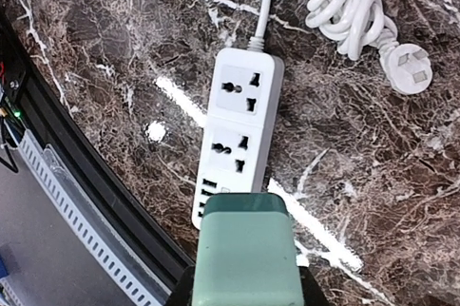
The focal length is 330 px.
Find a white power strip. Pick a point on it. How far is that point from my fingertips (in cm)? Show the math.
Where the fingertips would meet: pixel (248, 281), depth ≈ 9.4 cm
White power strip: pixel (247, 79), depth ≈ 24.8 cm
Forward = object depth − fingertip depth = 24.8 − 9.4 = 15.4 cm
Right of the fingertips ≈ 0.0 cm
Down from the fingertips ≈ -8.0 cm
Straight-line distance = √(forward² + right² + down²) = √(15.4² + 0.0² + (-8.0)²) = 17.4 cm
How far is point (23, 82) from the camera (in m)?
0.39
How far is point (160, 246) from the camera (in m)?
0.33
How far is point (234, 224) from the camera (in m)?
0.09
